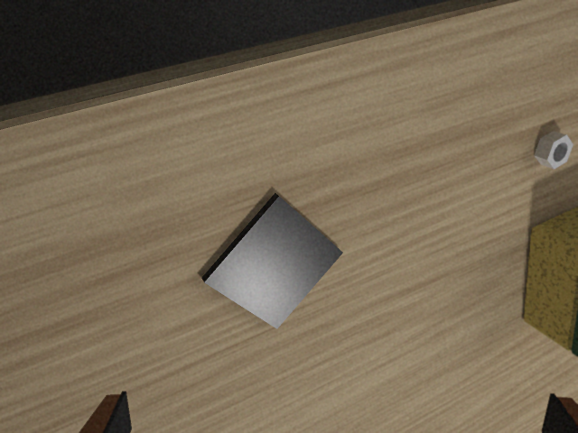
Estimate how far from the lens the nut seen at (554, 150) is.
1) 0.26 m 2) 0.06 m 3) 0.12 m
1

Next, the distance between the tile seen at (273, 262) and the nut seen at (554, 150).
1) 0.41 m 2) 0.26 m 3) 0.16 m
3

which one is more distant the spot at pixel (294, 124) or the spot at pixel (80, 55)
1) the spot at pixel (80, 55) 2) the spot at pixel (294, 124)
1

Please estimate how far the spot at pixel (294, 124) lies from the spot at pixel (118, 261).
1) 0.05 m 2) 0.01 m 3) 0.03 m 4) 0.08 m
4

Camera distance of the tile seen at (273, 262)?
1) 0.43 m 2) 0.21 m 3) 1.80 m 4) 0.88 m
2

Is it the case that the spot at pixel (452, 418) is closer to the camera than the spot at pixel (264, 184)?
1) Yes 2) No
2

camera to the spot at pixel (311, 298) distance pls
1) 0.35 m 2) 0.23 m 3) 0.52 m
2

